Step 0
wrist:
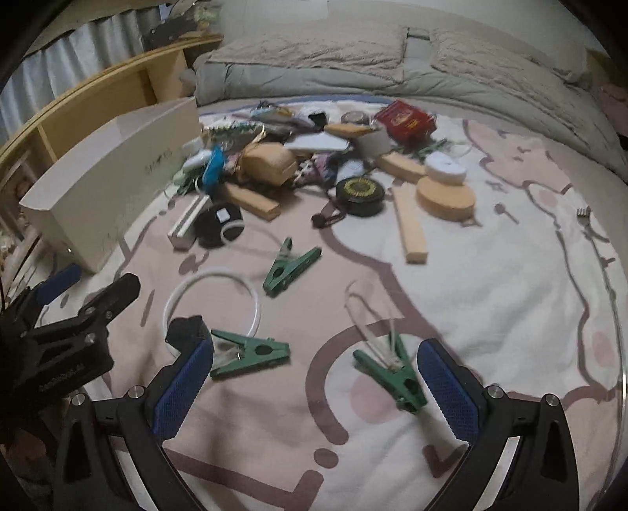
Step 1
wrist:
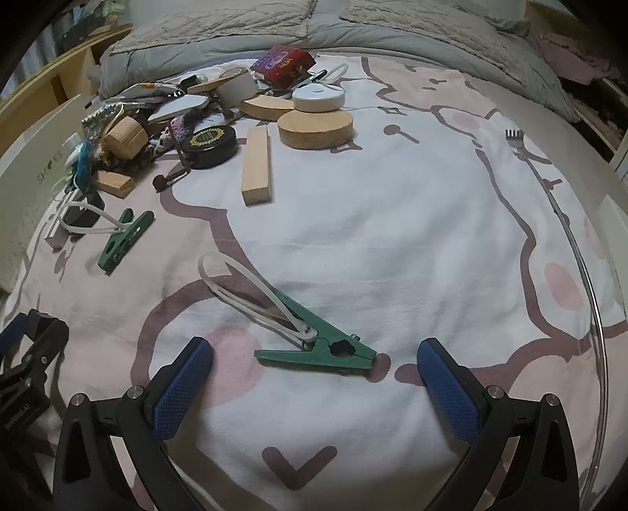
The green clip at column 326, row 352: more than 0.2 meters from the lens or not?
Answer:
no
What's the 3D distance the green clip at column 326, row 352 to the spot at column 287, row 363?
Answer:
0.018 meters
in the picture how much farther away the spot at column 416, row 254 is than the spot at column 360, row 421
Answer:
0.039 meters
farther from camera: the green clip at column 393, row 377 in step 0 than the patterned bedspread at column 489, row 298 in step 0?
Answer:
no
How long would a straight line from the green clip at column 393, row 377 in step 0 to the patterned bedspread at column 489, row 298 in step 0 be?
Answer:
0.101 meters
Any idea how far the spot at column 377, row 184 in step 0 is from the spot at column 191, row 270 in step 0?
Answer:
0.195 meters
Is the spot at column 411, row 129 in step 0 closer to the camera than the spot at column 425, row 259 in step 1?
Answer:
no
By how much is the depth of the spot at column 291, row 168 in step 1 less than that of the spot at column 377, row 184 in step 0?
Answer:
0.063 meters
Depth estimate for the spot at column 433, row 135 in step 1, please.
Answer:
0.192 meters
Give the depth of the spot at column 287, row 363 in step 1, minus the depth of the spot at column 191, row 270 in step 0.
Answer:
-0.096 meters
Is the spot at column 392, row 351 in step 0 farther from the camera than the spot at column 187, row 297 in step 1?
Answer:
yes
